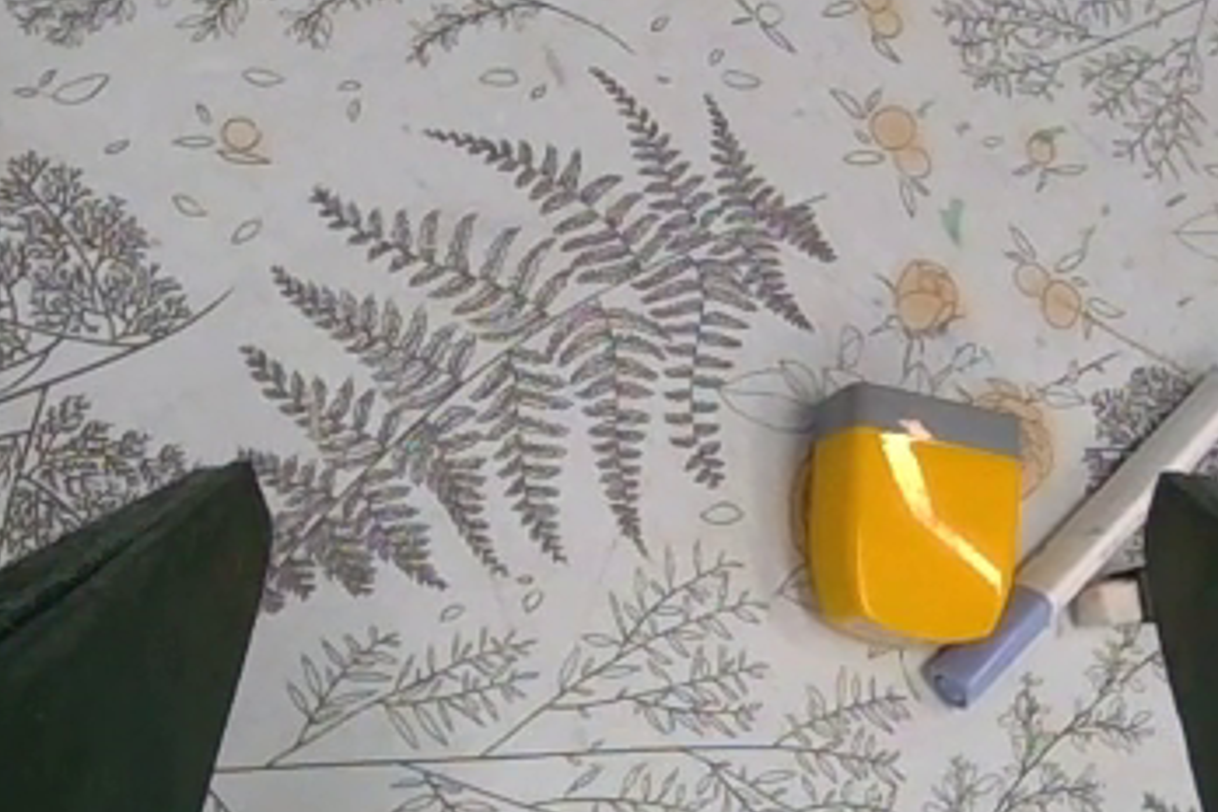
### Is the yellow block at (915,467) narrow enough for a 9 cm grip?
Yes

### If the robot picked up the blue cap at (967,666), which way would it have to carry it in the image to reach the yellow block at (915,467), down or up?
Up

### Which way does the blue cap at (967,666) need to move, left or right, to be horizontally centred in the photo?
Left

